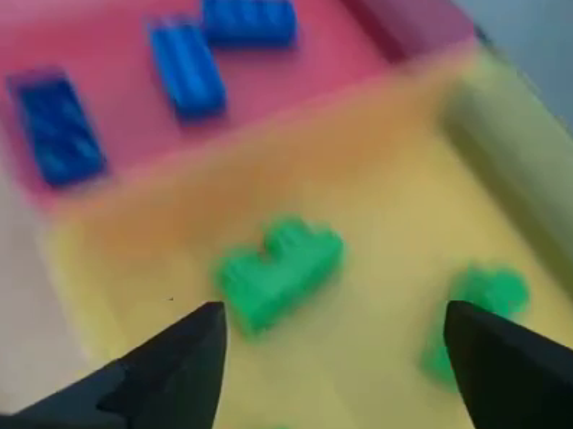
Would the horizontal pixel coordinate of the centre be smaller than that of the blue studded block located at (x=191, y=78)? No.
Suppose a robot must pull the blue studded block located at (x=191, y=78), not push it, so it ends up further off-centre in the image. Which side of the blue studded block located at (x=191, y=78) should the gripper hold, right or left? Left.
